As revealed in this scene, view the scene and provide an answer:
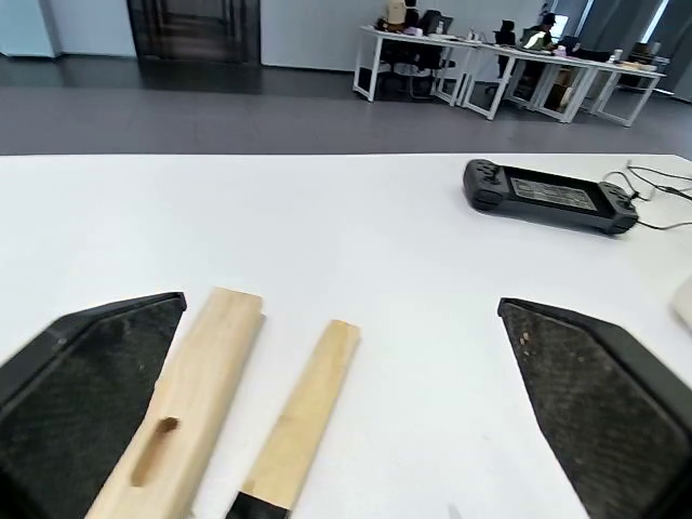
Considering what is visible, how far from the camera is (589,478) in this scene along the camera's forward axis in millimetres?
62

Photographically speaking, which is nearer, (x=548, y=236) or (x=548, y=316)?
(x=548, y=316)

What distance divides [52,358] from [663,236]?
0.597 meters

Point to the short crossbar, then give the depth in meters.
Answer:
(298,428), 0.171 meters

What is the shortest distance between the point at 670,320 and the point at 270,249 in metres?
0.358

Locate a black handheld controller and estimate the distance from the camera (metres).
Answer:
(547, 197), 0.412 metres

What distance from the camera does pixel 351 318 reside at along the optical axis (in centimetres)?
24.4

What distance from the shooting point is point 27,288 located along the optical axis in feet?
0.763

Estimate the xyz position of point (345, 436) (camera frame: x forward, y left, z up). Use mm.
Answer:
(174, -1, -83)

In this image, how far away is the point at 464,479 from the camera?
0.163 m

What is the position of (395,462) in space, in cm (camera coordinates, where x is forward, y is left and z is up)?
(16.6, -2.6, -9.2)

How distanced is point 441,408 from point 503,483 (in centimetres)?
4.5

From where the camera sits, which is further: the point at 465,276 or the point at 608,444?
the point at 465,276

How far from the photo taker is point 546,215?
406mm

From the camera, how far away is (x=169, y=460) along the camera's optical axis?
155 mm

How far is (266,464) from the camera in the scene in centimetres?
15.8

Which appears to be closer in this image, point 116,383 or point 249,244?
point 116,383

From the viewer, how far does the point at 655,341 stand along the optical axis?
0.260 metres

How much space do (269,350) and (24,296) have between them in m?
0.177
